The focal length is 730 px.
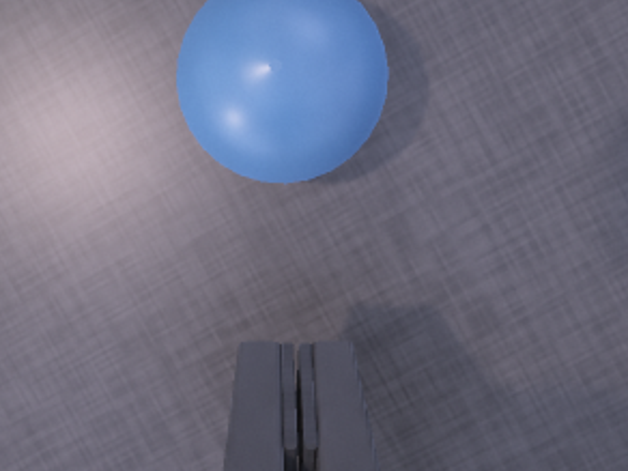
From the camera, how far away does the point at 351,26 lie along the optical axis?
13.2 cm

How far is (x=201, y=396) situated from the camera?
0.580 feet

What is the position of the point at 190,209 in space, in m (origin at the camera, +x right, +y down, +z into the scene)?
(-0.030, -0.006, 0.172)

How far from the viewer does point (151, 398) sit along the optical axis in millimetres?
177

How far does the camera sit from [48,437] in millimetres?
178

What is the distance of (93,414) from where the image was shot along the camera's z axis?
0.582ft

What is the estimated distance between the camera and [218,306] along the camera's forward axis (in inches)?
6.86

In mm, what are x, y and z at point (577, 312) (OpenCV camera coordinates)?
(61, 18, 174)

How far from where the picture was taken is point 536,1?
6.54 inches

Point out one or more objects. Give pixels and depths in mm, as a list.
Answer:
- ball (282, 76): 126 mm

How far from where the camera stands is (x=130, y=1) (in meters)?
0.17
